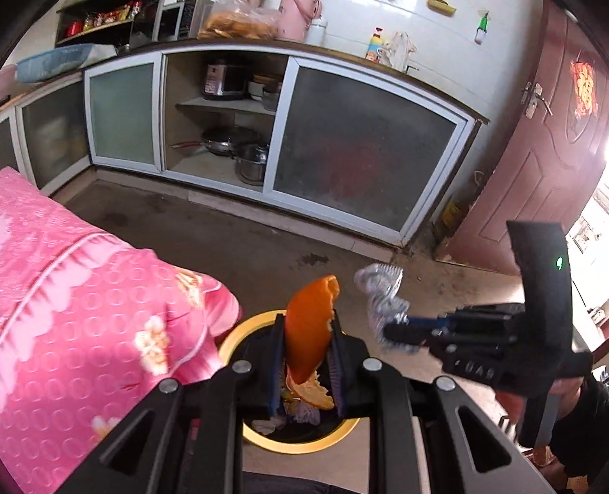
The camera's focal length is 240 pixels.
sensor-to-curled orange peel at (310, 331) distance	10cm
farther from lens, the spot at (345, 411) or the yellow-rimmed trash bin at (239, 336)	the yellow-rimmed trash bin at (239, 336)
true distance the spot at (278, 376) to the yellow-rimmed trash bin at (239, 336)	36cm
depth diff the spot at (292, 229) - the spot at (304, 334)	95cm
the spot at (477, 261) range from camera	117cm
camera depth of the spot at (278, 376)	8cm
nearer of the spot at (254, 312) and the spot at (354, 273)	the spot at (254, 312)
